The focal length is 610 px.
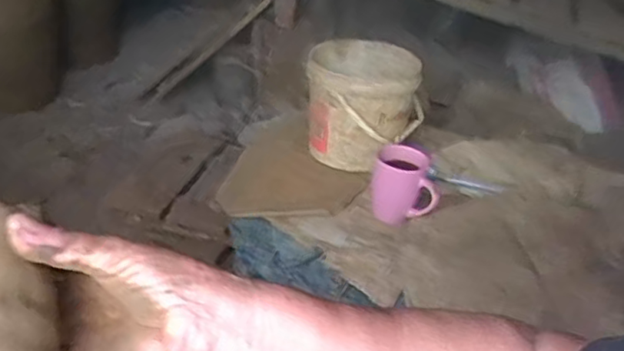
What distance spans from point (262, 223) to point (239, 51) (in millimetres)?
1266

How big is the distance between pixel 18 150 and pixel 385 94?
1.547 metres

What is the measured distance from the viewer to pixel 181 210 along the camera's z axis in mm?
1439

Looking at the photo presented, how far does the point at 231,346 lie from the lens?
0.325m

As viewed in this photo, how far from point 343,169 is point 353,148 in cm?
5.0

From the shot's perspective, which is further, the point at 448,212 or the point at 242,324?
the point at 448,212

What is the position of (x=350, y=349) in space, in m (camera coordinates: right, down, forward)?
(0.021, 0.094, 0.331)

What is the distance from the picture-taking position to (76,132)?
2052 millimetres

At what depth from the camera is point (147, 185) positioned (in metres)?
1.516

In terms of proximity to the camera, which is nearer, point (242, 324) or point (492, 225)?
point (242, 324)

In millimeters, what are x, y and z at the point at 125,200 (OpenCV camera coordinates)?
(-446, 60, 1463)

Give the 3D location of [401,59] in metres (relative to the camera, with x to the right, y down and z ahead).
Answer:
(0.158, -0.205, 1.080)

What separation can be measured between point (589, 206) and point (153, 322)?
80.6 centimetres

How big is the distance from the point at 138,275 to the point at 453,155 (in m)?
0.796

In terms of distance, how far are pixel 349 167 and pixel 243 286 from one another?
2.421 feet

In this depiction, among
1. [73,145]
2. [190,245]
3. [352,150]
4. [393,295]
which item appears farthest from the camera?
[73,145]

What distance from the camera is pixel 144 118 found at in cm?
224.4

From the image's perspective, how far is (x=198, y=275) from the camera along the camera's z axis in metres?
0.324

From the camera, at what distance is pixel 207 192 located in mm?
1570

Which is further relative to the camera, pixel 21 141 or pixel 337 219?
pixel 21 141

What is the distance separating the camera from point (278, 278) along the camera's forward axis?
0.967 m

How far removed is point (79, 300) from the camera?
347mm

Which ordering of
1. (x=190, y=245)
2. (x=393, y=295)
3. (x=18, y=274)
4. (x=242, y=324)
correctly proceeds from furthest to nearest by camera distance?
(x=190, y=245)
(x=393, y=295)
(x=242, y=324)
(x=18, y=274)
